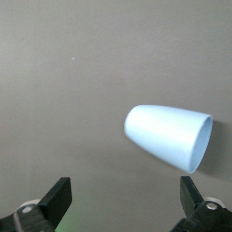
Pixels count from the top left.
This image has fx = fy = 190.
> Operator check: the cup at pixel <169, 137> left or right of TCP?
right
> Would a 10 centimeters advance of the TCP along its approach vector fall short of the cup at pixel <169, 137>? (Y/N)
N
